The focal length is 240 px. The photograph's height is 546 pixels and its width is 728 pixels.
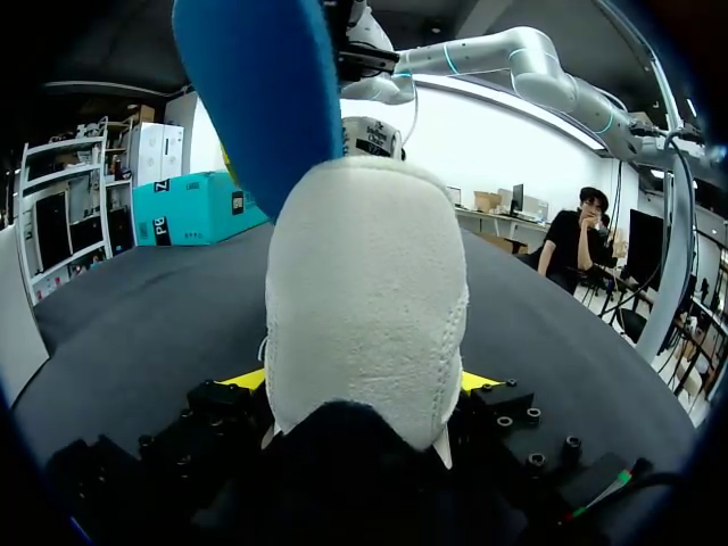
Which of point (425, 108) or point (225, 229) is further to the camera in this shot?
point (425, 108)

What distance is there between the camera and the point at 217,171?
1.321ft

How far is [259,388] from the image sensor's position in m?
0.077

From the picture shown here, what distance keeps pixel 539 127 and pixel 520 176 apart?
1.045m

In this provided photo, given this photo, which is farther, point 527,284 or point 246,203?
point 246,203

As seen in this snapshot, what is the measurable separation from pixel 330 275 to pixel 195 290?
0.270 meters

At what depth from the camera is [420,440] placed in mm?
55

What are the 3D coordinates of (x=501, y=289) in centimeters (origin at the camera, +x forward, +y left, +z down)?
(30.5, -20.1, 1.6)

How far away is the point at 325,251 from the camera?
0.056 m

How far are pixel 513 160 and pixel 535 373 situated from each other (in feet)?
12.441

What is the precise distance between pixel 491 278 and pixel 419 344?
351 mm

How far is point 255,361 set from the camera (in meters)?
0.154

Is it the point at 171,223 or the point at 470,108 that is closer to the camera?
the point at 171,223

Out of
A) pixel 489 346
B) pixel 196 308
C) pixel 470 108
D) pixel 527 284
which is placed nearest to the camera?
pixel 489 346

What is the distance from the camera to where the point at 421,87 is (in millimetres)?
2486

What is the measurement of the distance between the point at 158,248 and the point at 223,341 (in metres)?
0.436

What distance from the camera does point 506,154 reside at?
270.4 centimetres

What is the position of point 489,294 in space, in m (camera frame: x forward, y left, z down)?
(0.288, -0.170, 0.020)

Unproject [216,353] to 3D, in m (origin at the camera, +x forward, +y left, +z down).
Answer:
(0.153, 0.111, 0.057)

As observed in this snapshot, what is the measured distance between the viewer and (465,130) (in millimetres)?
2666

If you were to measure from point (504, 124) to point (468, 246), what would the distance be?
11.486 feet

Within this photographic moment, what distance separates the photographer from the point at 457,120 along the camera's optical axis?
8.607 feet

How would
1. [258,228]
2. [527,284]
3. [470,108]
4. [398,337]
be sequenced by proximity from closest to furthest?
1. [398,337]
2. [527,284]
3. [258,228]
4. [470,108]
